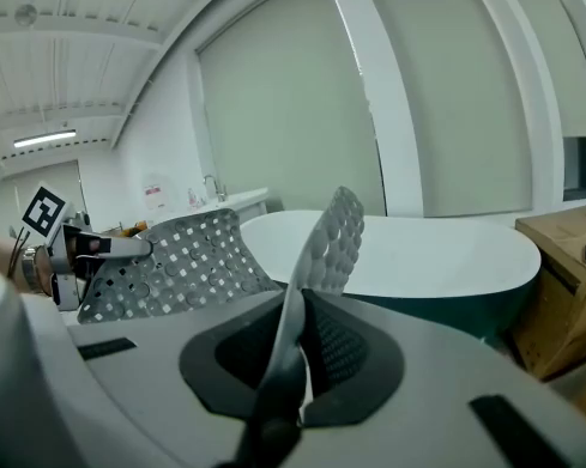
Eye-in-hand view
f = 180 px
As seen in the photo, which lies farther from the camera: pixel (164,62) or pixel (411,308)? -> Pixel (164,62) is further.
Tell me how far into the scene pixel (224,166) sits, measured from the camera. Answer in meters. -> I'd say 1.6 m.
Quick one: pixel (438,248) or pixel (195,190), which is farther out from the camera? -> Pixel (195,190), by depth.
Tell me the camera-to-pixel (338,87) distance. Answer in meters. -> Close to 0.9 m.
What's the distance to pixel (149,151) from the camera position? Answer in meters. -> 2.1 m or so.
